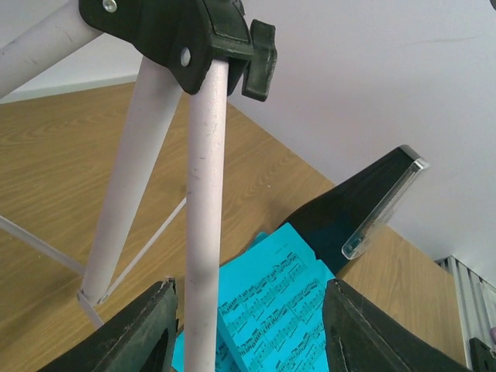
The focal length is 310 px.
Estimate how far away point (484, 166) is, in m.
0.55
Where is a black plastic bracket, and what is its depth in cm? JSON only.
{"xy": [163, 29], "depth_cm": 10.9}
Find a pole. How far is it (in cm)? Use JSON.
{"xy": [207, 111], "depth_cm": 9.9}
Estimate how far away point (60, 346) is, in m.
0.23
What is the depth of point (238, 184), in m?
0.48
